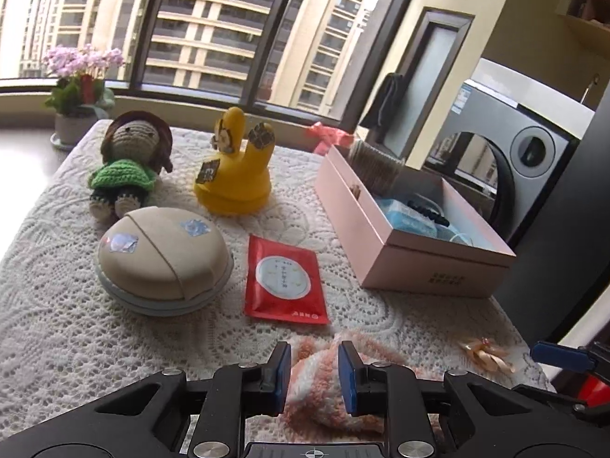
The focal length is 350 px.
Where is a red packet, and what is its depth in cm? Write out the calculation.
Position in the image: (284, 287)
Edge pixels: (247, 277), (321, 282)
Size in pixels = sqrt((321 - 247)^2 + (282 - 277)^2) = 74 px
Real size: about 6.7 cm
Depth = focal length * real size / size in pixels = 350 * 6.7 / 74 = 31.7 cm
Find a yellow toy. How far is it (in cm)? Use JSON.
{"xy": [233, 184], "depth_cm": 34.5}
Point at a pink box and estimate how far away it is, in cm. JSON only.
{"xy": [387, 257], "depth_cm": 31.1}
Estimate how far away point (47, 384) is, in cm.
15.2
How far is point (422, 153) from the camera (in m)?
1.571
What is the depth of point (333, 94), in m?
2.022
